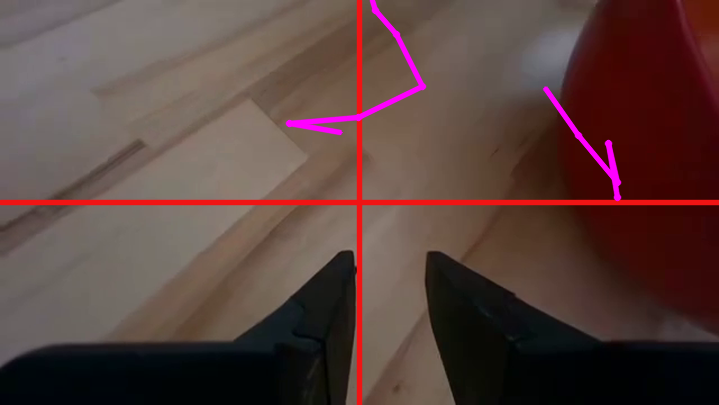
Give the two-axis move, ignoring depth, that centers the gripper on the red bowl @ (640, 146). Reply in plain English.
Centering the claw on the red bowl @ (640, 146) means moving it 10.2 cm right and 2.8 cm up.
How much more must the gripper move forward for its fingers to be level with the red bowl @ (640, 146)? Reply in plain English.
The forward distance from the fingertips along the gripper's axis to the red bowl @ (640, 146) is 4.9 cm.
